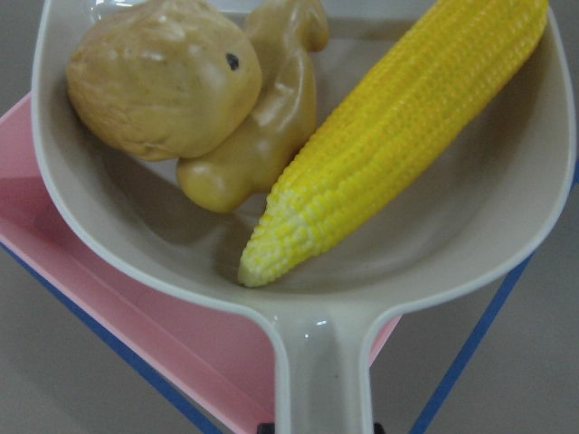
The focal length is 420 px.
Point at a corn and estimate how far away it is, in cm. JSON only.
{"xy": [437, 79], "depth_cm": 15.5}
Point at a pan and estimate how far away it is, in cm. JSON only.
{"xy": [487, 202], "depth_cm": 17.4}
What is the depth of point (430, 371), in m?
0.360
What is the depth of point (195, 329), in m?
0.365
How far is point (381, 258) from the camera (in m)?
0.179
